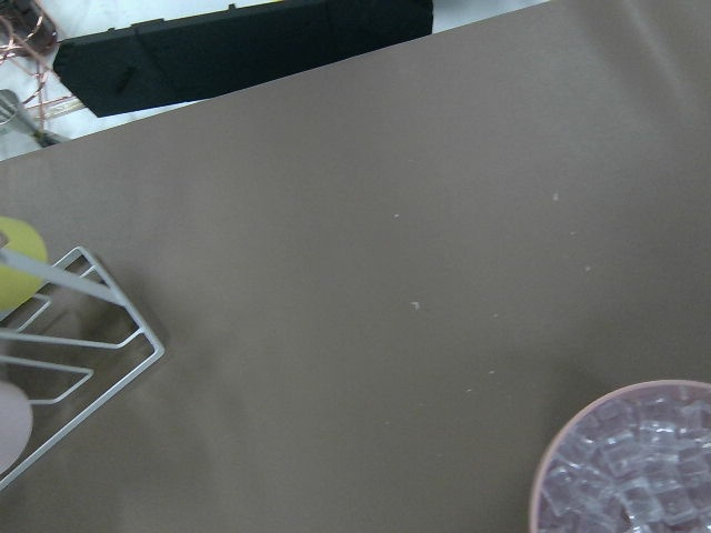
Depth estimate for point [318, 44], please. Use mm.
536mm
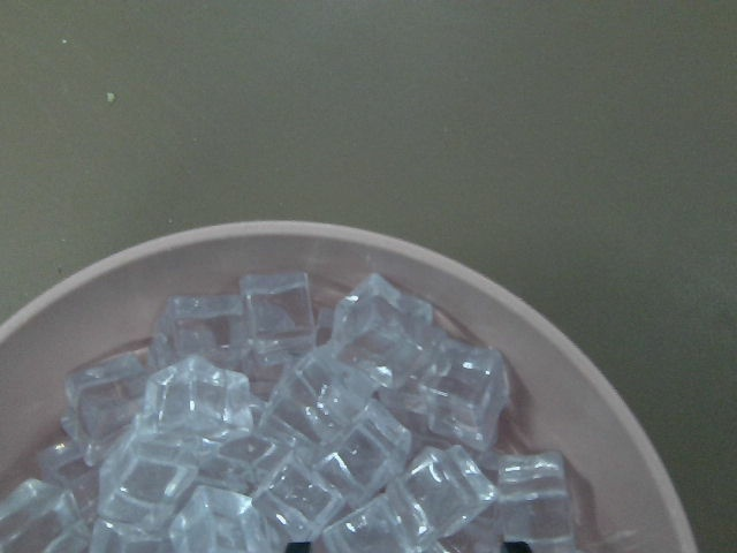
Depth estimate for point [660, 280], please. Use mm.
227mm
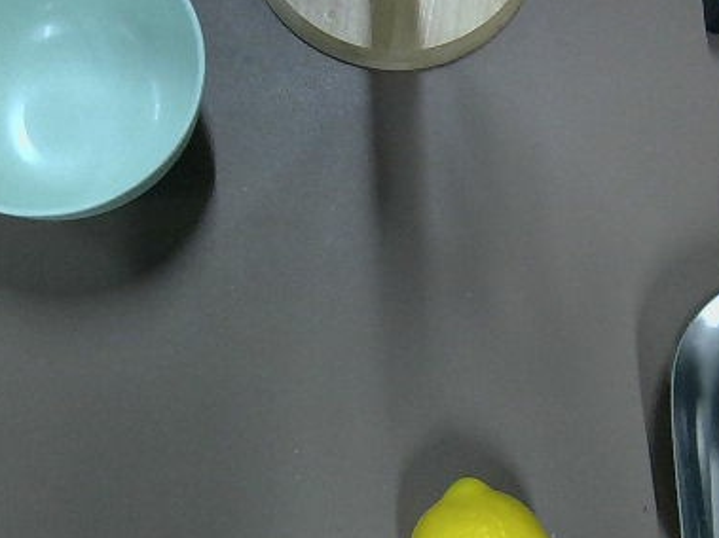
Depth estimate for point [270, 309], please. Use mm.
419mm
